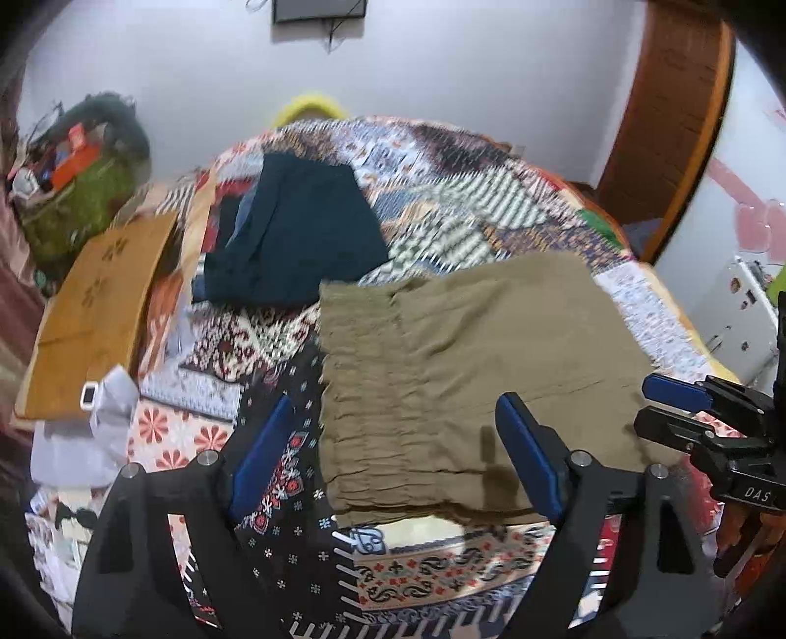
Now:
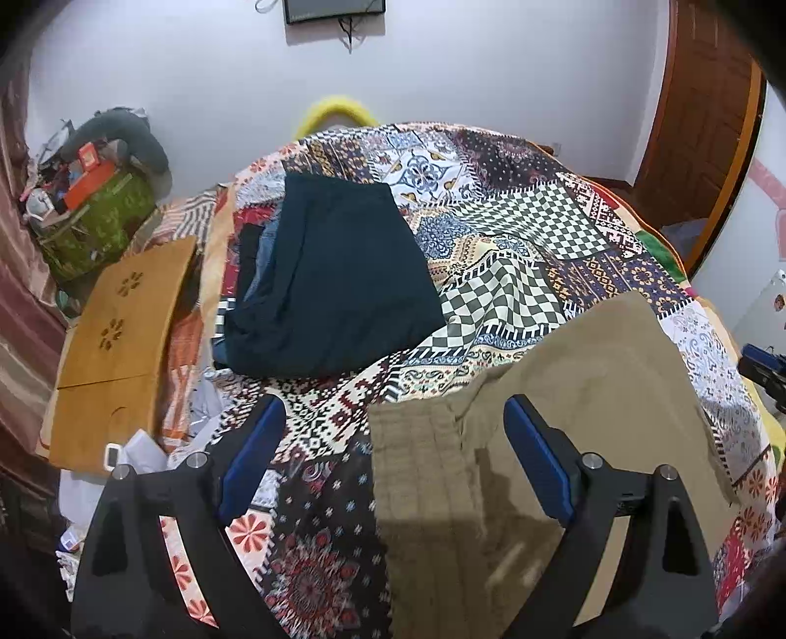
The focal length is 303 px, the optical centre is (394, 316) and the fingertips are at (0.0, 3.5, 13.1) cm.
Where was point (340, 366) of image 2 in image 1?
[302, 297]
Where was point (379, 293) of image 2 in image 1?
[337, 243]
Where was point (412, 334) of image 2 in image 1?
[363, 270]
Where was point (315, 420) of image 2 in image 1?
[277, 338]
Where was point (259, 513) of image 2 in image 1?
[221, 425]
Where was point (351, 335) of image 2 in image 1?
[312, 274]
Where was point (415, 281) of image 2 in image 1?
[368, 235]
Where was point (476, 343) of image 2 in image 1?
[412, 268]
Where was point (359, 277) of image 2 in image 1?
[321, 232]
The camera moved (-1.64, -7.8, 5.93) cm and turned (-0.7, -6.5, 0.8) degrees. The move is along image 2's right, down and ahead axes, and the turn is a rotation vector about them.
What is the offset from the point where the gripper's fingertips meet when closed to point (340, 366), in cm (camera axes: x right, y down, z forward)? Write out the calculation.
Same point in image 1: (302, 297)
Lens distortion: small
With the camera's turn undone = (302, 297) rotated by (0.7, 6.5, -0.8) degrees = (338, 295)
Shift in y = 295 - 366 = -71 px
Pixels from centre = 295 - 316 = -21 px
Depth = (focal length * move down - pixels from centre * move ahead) / shift = (303 * (-7.8) - (-21) * 5.93) / (-71) = (-2363.4 - (-124.53)) / (-71) = -2238.87 / (-71) = 31.5 cm
Right of the camera ≈ -5.8 cm
Down from the camera ≈ 5.3 cm
Offset = (right, down, depth) - fingertips = (-5.8, 5.3, 31.5) - (0.0, 3.5, 13.1) = (-5.8, 1.8, 18.4) cm
Would closing now pinch that exact spot? no
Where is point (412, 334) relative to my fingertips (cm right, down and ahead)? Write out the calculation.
Same point in image 1: (363, 270)
Lens distortion: small
With the camera's turn undone = (363, 270) rotated by (0.7, 6.5, -0.8) degrees = (397, 267)
Shift in y = 267 - 334 = -67 px
Pixels from centre = 267 - 316 = -49 px
Depth = (focal length * move down - pixels from centre * move ahead) / shift = (303 * (-7.8) - (-49) * 5.93) / (-67) = (-2363.4 - (-290.57)) / (-67) = -2072.83 / (-67) = 30.9 cm
Right of the camera = (x - centre x) * depth / focal length = (412 - 394) * 30.9 / 303 = 1.8 cm
Down from the camera = (y - centre y) * depth / focal length = (334 - 316) * 30.9 / 303 = 1.8 cm
Offset = (right, down, depth) - fingertips = (1.8, 1.8, 30.9) - (0.0, 3.5, 13.1) = (1.8, -1.7, 17.8) cm
Would closing now pinch that exact spot? no
